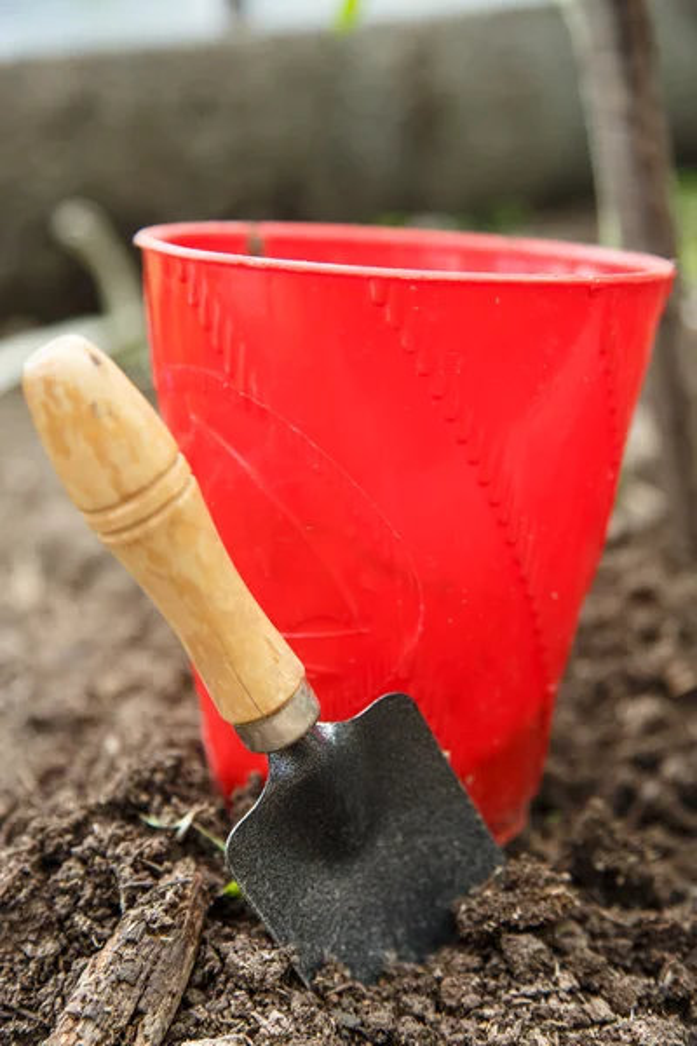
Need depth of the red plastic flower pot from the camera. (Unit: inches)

18.9 inches.

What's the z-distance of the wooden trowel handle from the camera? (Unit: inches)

17.2 inches.

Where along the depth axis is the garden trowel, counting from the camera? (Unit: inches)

19.6 inches.

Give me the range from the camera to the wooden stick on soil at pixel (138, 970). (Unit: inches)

18.0 inches.

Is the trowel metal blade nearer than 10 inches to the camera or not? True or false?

False.

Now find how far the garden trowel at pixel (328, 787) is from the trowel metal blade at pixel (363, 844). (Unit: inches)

1.0 inches.

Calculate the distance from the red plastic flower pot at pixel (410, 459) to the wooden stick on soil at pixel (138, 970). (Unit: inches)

6.4 inches.

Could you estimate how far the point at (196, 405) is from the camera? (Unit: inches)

19.4 inches.

